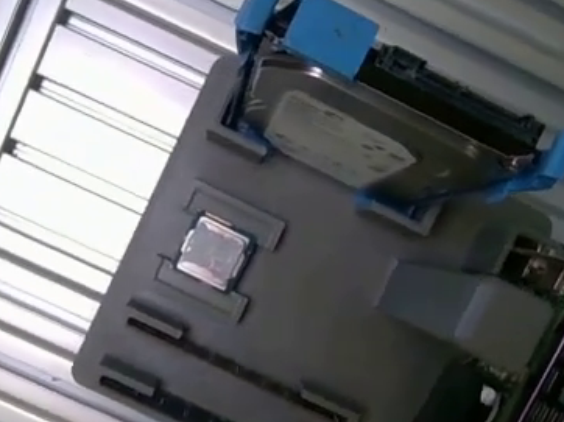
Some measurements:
Before I pick it up, is the processor chip wider than 20 millimeters? Answer: yep
